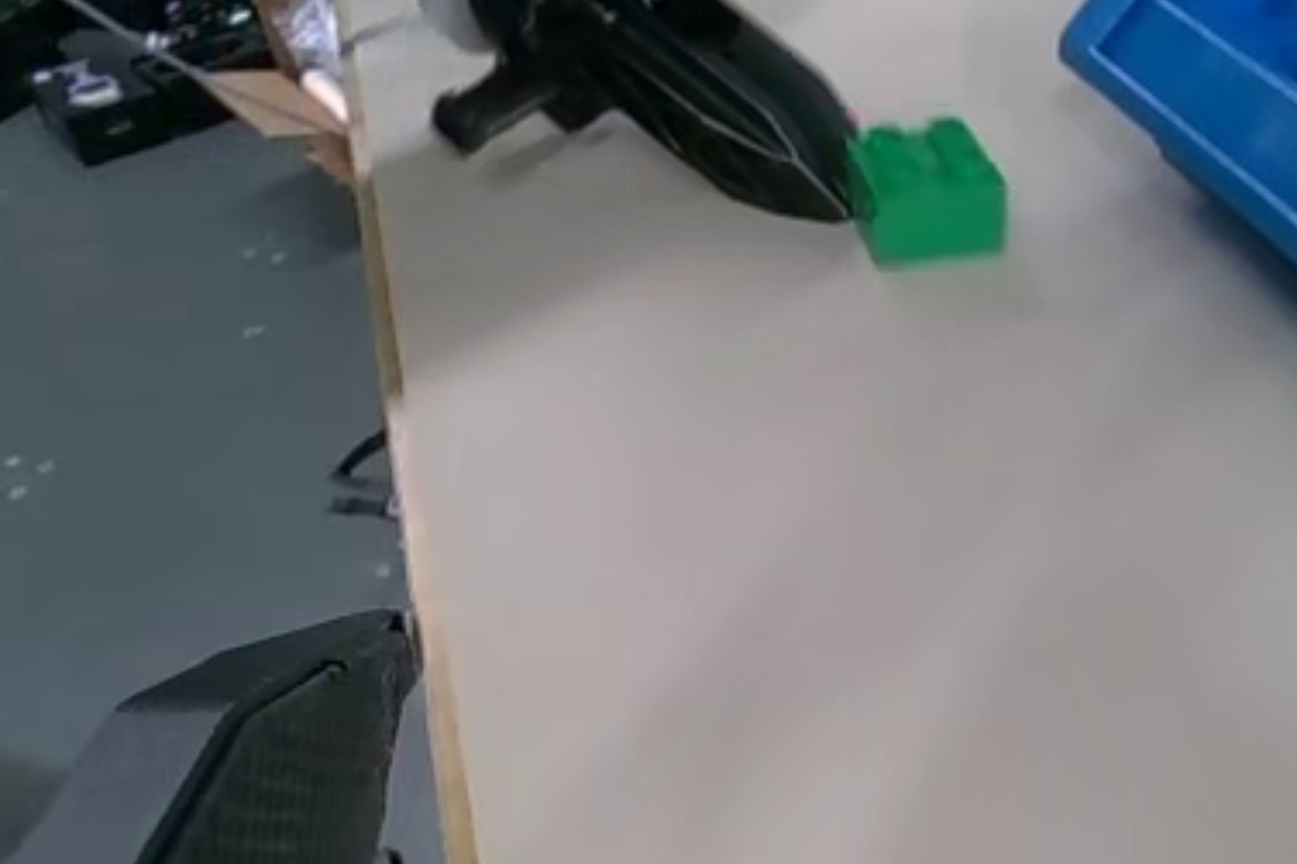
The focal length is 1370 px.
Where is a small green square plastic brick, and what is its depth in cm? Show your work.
Location: (927, 184)
Edge pixels: (853, 200), (1003, 182)
Size in pixels = sqrt((1003 - 853)^2 + (200 - 182)^2) = 151 px
True size ≈ 3.6 cm
Distance from the camera = focal length * true size / size in pixels = 1370 * 3.6 / 151 = 32.7 cm
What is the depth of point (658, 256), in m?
0.333
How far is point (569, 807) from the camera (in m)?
0.216
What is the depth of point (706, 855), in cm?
21.0
